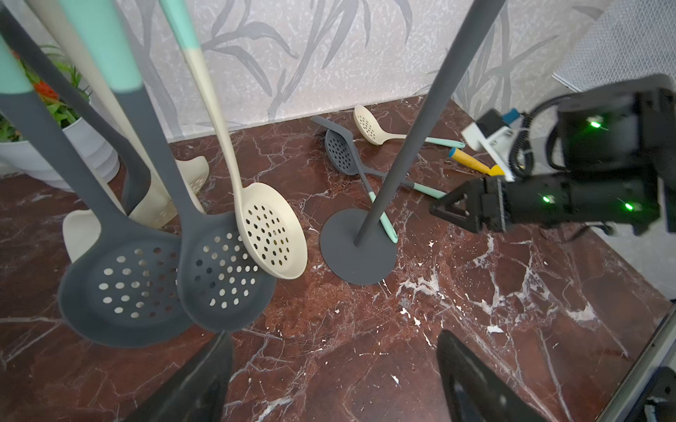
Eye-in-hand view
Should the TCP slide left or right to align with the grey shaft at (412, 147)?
right
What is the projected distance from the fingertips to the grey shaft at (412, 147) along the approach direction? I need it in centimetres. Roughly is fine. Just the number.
19
